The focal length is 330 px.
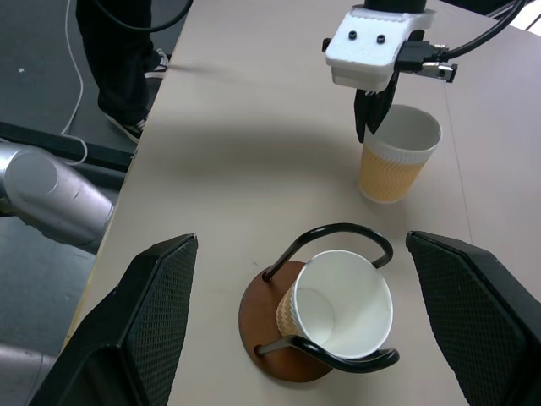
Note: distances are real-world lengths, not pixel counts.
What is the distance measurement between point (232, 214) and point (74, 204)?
0.224 m

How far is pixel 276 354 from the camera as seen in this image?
28.5 centimetres

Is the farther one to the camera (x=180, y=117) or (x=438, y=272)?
(x=180, y=117)

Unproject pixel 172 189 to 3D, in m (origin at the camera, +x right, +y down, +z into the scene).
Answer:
(-0.095, -0.013, 0.341)

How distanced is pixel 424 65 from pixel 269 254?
0.208 meters

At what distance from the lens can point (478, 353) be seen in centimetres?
6.9

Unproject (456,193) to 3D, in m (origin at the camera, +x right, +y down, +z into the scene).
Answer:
(0.248, -0.012, 0.432)

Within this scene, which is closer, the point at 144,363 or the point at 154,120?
the point at 144,363

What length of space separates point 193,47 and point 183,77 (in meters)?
0.059

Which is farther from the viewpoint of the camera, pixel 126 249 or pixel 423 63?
pixel 126 249

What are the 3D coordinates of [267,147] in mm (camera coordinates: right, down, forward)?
(2, -64, 395)

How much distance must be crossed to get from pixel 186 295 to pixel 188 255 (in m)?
0.011

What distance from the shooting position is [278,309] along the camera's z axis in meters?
0.281

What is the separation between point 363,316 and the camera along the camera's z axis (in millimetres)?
259

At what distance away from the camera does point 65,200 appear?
41.1 cm

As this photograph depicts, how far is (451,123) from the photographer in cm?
49.3

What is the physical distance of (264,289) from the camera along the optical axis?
0.305 meters

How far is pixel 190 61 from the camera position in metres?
0.439

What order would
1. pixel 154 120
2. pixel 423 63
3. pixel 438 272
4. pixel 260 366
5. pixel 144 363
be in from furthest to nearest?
1. pixel 154 120
2. pixel 260 366
3. pixel 423 63
4. pixel 438 272
5. pixel 144 363

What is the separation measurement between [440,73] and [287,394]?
0.273 metres

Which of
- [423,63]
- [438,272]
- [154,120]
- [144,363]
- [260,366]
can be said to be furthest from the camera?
[154,120]

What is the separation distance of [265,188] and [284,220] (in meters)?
0.042

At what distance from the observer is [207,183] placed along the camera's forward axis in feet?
1.160
